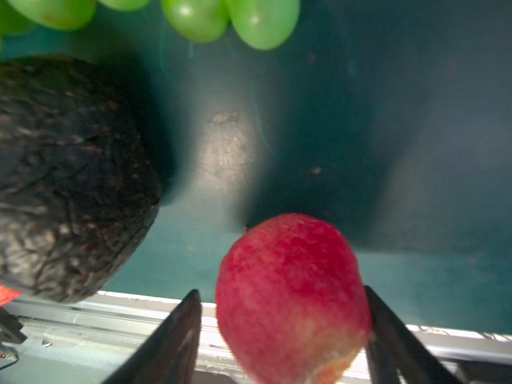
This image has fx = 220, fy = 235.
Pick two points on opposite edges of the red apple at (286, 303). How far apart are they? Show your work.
Actual span ≈ 5.2 cm
Edge pixels: (218, 319), (363, 286)
Apparent span = √((363 - 218)² + (319 - 286)²) = 149 px
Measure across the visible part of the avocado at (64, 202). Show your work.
Actual span ≈ 7.3 cm
Edge pixels: (64, 56), (64, 301)
Apparent span = 301 - 56 = 245 px
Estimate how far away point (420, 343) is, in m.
0.066
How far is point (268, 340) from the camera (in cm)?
6.4
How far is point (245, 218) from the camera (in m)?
0.109
